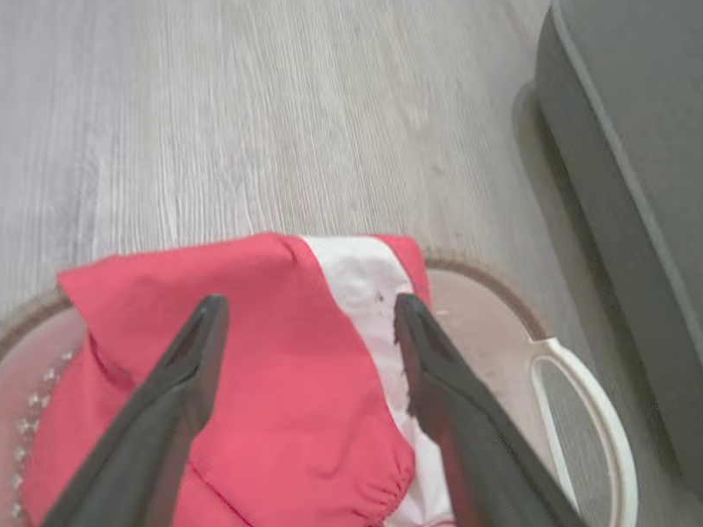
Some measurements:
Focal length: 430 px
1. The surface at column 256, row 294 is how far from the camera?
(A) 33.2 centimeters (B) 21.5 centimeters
B
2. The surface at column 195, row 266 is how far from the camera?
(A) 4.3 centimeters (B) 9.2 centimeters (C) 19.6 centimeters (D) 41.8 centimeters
C
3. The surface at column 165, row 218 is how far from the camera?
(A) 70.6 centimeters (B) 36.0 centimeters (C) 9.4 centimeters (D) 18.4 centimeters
B
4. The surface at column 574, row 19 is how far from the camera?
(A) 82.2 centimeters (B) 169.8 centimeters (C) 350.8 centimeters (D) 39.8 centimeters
D
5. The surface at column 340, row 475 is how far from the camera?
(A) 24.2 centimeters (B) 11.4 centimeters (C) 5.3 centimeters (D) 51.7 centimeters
A
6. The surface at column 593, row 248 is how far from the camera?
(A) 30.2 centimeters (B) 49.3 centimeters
B
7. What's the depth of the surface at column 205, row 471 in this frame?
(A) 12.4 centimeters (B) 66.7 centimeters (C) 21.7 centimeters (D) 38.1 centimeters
C
